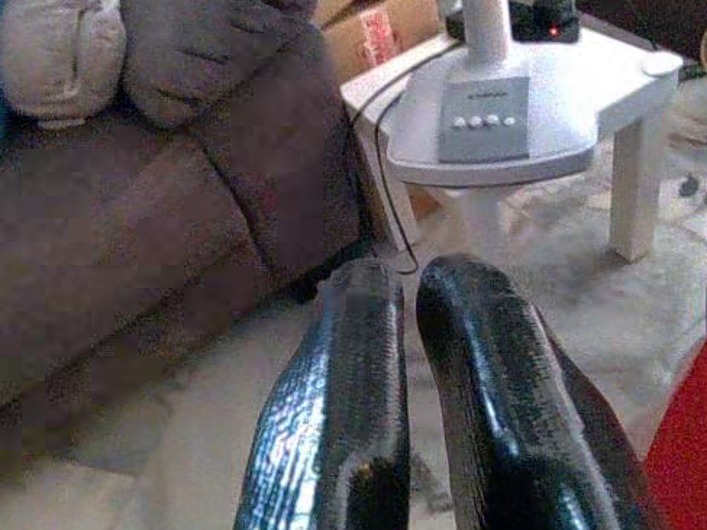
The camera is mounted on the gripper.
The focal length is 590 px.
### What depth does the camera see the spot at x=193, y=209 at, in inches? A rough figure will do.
32

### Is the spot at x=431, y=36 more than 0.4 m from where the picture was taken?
yes

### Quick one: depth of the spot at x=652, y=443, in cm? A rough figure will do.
45

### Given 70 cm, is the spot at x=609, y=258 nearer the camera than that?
no

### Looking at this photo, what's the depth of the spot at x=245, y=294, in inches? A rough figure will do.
38

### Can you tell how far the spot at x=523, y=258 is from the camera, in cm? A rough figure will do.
101

